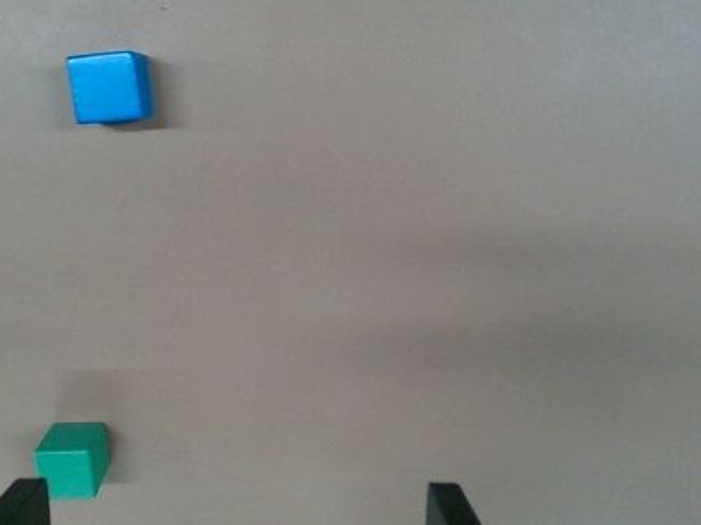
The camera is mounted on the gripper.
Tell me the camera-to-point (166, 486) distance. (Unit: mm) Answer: 605
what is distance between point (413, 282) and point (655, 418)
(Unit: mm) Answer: 277
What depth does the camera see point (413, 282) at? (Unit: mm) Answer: 576
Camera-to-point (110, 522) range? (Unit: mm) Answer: 609
